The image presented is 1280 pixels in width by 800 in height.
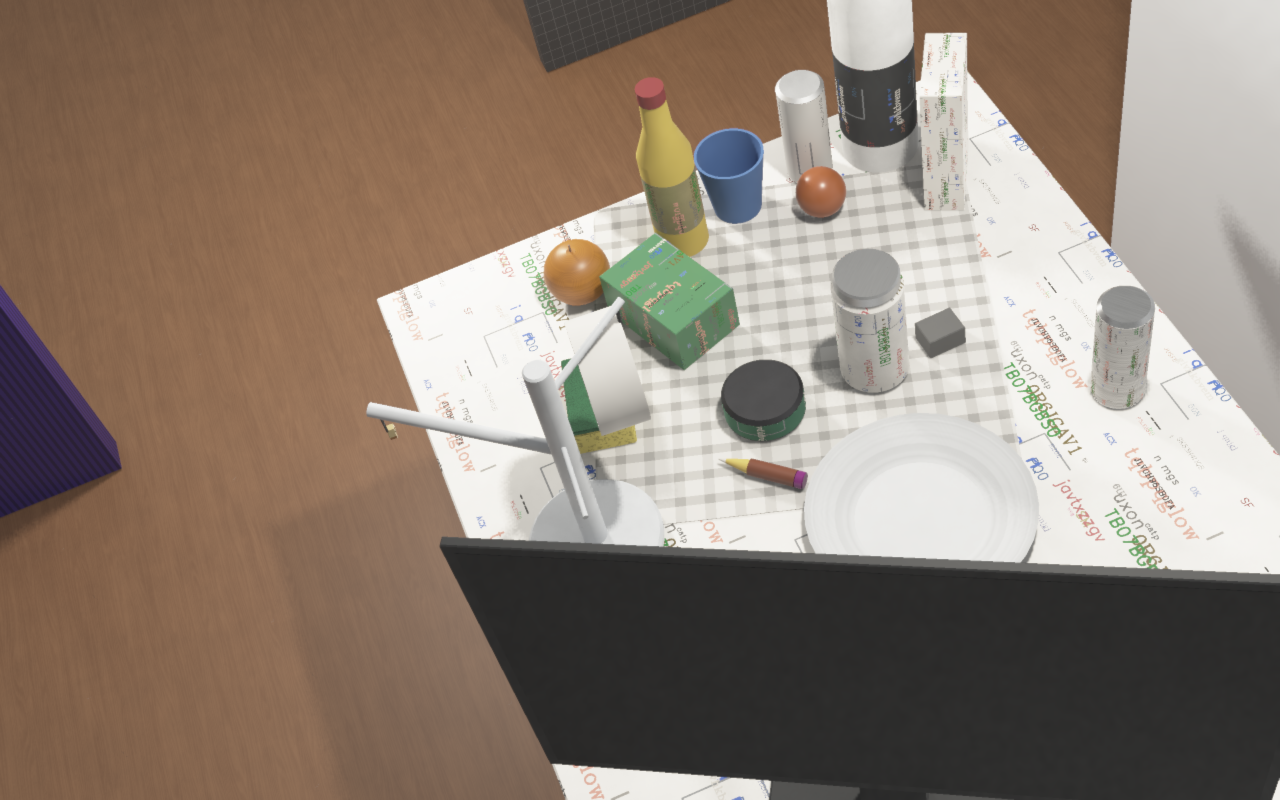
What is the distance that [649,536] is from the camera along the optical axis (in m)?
1.604

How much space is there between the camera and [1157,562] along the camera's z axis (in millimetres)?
1509

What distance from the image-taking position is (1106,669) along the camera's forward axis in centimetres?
111.5

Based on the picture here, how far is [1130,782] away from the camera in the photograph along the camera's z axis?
1.253 metres

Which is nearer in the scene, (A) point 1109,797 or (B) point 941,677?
(B) point 941,677

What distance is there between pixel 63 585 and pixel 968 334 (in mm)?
1546

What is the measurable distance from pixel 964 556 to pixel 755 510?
0.210 metres

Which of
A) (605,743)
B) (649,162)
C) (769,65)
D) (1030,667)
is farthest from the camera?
(769,65)

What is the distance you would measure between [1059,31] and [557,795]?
162.9cm

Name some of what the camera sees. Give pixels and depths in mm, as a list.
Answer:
- plate (922, 493): 1591 mm
- box (671, 300): 1718 mm

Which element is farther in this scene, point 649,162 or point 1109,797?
point 649,162

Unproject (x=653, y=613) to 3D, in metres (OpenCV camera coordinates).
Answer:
(0.010, 0.151, 1.151)

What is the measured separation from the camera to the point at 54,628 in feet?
8.204

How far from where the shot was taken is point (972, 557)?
1.538 meters

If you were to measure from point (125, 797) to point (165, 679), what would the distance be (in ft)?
0.605

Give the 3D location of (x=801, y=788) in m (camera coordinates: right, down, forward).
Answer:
(0.141, 0.340, 1.426)

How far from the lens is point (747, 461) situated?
163.4 cm

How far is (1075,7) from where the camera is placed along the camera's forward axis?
2934 mm
